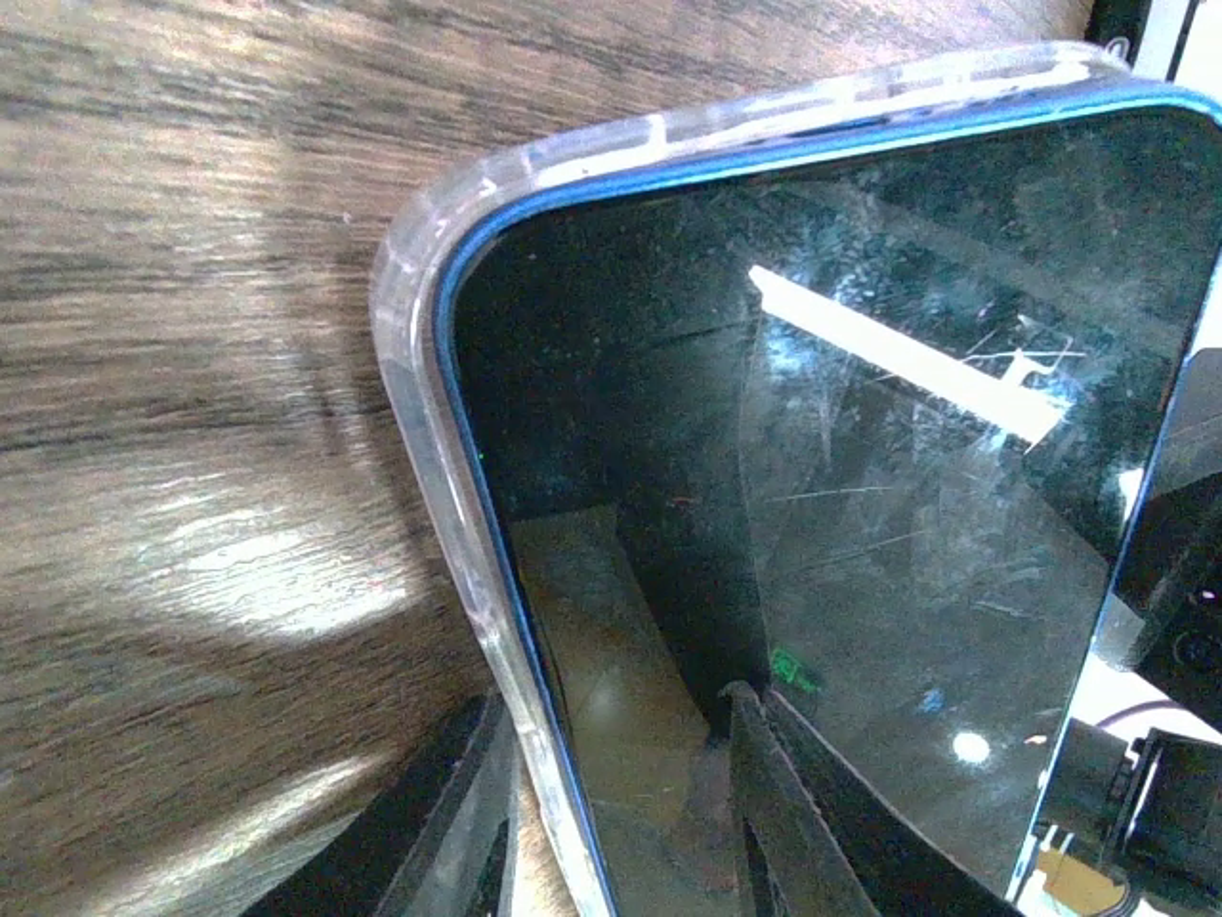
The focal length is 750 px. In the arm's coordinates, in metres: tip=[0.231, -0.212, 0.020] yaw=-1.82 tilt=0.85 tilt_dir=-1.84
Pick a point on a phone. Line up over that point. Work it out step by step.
Phone: at (783, 390)
Going straight down, the gripper lands at: (613, 731)
Offset right in the picture ≈ 0.021 m
Offset up in the picture ≈ 0.044 m
Picture right, in the arm's axes = (cos(yaw), sin(yaw)) = (cos(-1.82), sin(-1.82)) = (-0.247, -0.969)
Picture up, in the arm's axes = (-sin(yaw), cos(yaw)) = (0.969, -0.247)
Move = offset right × picture right + offset up × picture up = 0.021 × (-0.247, -0.969) + 0.044 × (0.969, -0.247) = (0.037, -0.031) m
Target = tip + move = (0.231, -0.212) + (0.037, -0.031) = (0.268, -0.243) m
Length of the move = √(0.037² + (-0.031)²) = 0.048 m
Lined up to begin with (within 0.02 m)? 0.048 ≥ 0.02, so no
